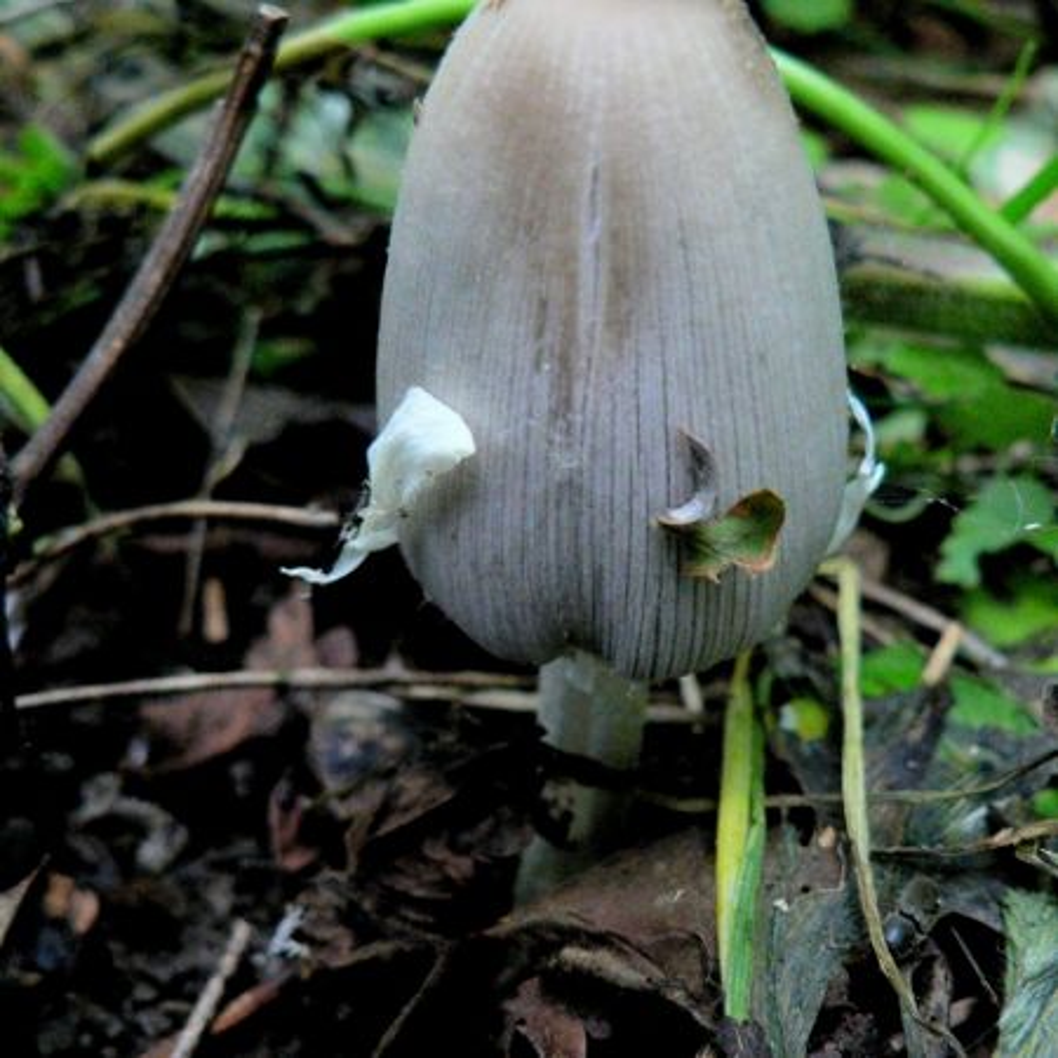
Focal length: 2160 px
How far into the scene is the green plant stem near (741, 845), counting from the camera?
7.9 inches
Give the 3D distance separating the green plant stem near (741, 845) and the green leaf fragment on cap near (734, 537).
1.6 inches
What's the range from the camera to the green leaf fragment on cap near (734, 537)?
6.8 inches
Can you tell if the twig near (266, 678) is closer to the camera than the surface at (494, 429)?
No
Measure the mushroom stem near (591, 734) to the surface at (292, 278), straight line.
3.7 inches
